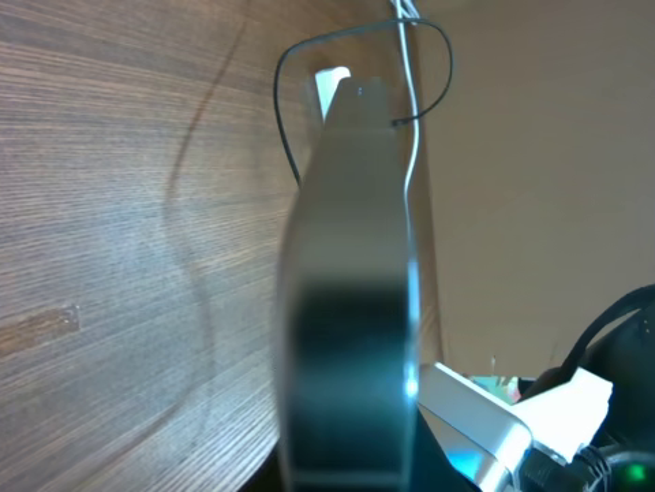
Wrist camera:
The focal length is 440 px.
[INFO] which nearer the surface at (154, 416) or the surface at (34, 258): the surface at (34, 258)
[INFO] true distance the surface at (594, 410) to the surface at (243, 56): 38.2 centimetres
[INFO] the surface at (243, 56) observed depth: 40.6 centimetres
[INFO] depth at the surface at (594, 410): 16.8 centimetres
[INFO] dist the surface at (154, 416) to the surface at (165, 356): 4.0 centimetres
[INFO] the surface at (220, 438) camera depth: 36.3 centimetres
